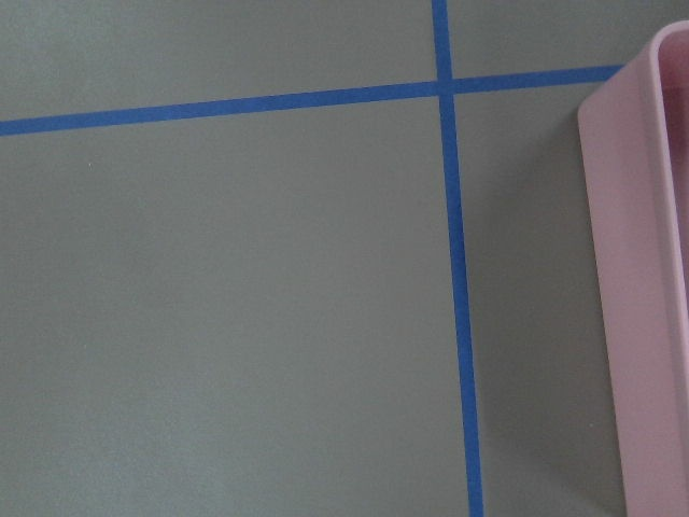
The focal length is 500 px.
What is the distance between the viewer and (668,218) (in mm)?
239

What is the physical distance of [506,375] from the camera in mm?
345

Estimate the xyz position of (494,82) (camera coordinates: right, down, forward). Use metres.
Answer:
(0.100, -0.120, 0.335)

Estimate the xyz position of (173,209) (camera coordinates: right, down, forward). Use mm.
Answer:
(-118, -36, 344)

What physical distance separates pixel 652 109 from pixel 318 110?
0.196 m

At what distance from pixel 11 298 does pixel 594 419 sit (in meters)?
0.415

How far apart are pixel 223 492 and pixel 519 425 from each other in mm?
213

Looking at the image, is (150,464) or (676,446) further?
(150,464)

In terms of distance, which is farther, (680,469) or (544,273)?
(544,273)

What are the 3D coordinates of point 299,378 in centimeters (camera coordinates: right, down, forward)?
(-3.1, 8.2, 34.9)

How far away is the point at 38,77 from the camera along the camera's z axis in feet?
1.119

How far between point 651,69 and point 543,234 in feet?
0.422

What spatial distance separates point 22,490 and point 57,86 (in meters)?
0.287

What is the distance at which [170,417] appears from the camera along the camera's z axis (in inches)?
13.85

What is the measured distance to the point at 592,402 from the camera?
0.345 m

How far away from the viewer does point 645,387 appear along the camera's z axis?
289mm

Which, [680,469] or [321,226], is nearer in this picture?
[680,469]

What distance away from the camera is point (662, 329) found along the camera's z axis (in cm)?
26.0

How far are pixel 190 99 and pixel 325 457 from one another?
264 millimetres

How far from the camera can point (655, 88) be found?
23.3 cm

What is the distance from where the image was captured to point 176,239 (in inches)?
13.59
